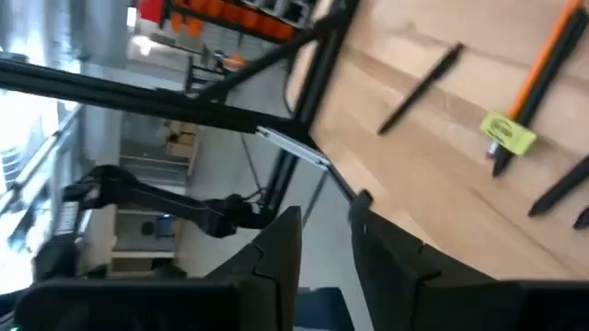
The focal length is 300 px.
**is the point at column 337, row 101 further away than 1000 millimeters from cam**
No.

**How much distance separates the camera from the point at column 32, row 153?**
Around 3669 millimeters.

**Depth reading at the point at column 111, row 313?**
Around 35 millimeters.

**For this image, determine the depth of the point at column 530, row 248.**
Around 235 millimeters.

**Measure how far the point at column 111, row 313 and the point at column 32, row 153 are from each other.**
Around 4877 millimeters.

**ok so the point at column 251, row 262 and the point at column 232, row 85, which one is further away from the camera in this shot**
The point at column 232, row 85.

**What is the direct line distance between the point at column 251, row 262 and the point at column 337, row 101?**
Around 490 millimeters.

